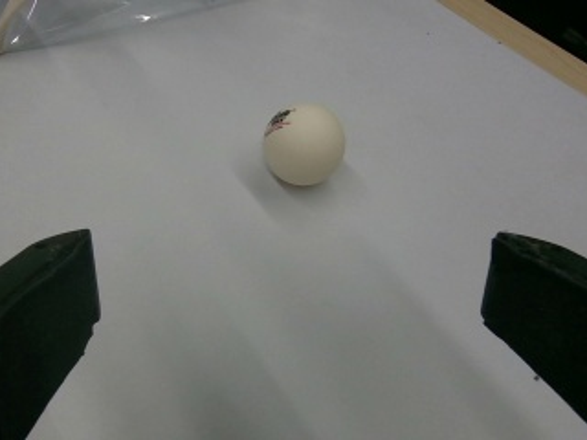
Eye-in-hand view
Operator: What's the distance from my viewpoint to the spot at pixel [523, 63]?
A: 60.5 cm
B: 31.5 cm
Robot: B
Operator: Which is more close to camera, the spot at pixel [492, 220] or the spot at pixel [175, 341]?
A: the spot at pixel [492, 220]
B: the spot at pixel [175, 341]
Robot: B
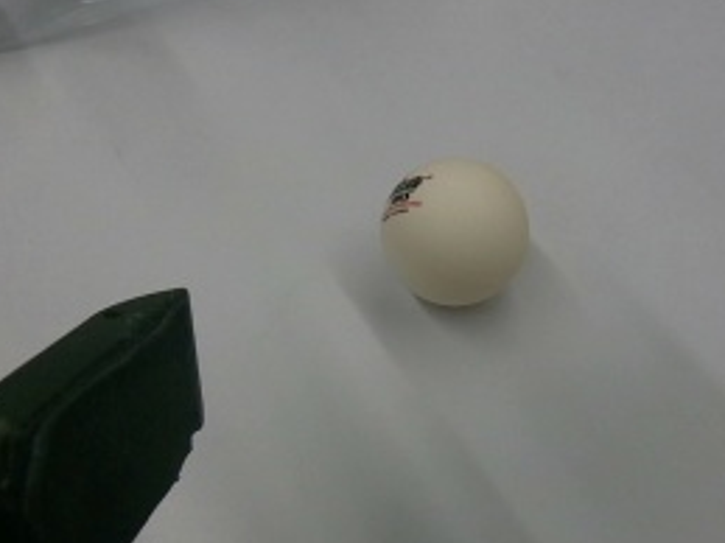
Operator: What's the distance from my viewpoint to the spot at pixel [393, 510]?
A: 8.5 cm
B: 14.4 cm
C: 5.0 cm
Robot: B
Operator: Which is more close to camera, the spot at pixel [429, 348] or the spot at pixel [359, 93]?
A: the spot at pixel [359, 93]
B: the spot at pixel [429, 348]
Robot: B
